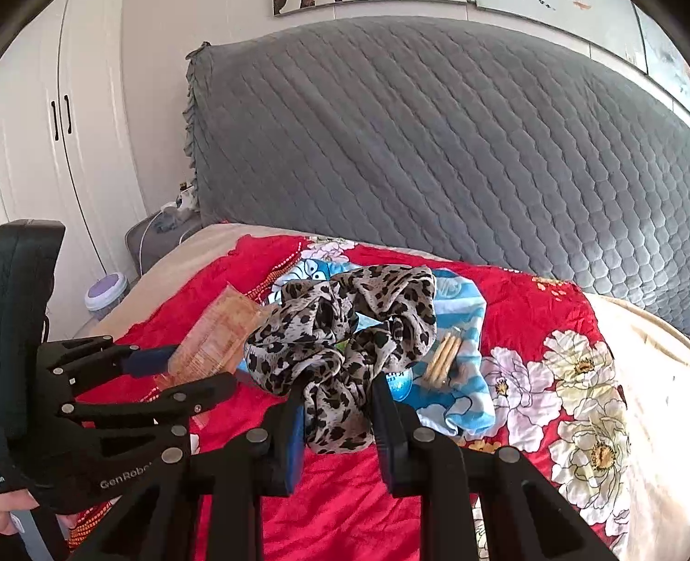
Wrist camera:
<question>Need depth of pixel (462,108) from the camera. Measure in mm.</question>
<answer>~478 mm</answer>
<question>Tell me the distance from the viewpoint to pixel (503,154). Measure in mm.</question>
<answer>~486 mm</answer>
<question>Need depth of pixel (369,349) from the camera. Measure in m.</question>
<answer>~0.109 m</answer>
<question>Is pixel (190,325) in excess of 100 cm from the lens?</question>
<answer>No</answer>
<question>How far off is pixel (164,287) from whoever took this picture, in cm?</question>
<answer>~53.2 cm</answer>
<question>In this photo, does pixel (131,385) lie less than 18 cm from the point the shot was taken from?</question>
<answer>No</answer>
